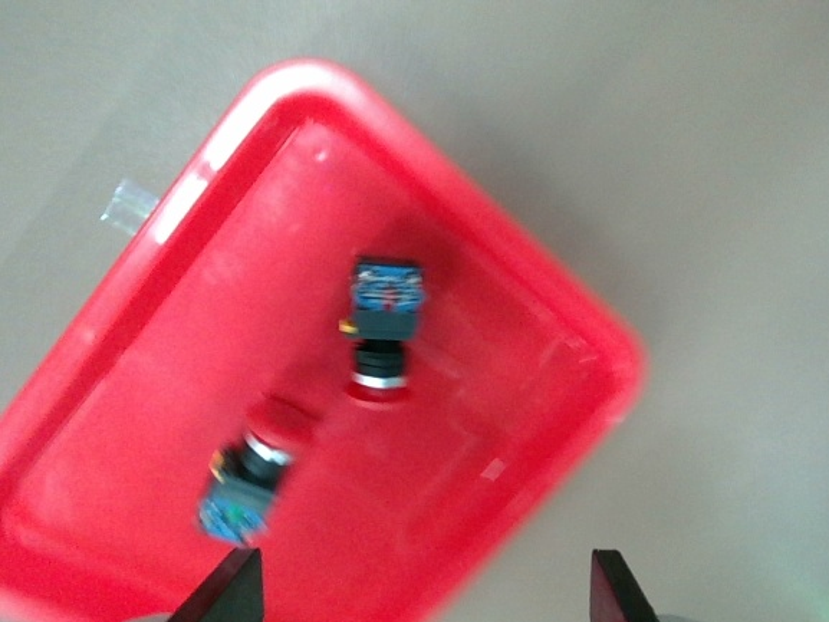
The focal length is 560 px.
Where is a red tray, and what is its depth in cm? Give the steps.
Location: (288, 231)
Edge pixels: (103, 279), (451, 595)
Size in the image = sqrt((451 - 103)**2 + (595 - 279)**2) = 470 px
Physical size ~ 26.4 cm
Depth = focal length * physical size / size in the image = 560 * 26.4 / 470 = 31.5 cm
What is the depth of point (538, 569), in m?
0.401
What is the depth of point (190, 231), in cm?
26.2
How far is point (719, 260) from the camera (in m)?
0.347
